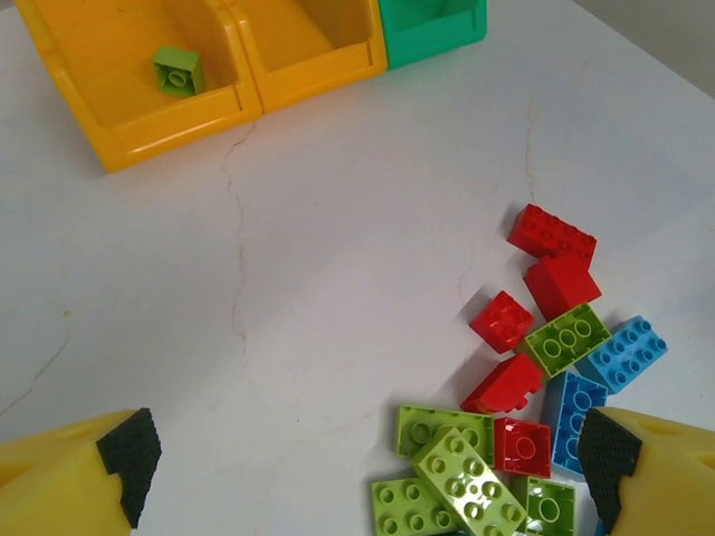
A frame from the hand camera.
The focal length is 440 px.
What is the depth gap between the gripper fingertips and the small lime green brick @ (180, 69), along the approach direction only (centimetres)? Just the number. 30
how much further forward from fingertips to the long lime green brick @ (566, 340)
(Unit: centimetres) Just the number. 20
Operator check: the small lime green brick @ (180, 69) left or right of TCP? left
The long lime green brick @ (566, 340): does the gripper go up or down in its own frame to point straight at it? down
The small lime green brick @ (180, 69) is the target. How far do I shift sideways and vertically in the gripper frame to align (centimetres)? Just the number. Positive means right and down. -14, -6
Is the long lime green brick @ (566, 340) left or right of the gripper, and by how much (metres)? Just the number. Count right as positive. 0.15
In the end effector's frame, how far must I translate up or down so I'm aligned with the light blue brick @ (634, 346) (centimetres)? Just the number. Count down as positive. 12
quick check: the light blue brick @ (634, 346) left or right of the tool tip right
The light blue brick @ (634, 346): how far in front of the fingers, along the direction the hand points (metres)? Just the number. 0.20
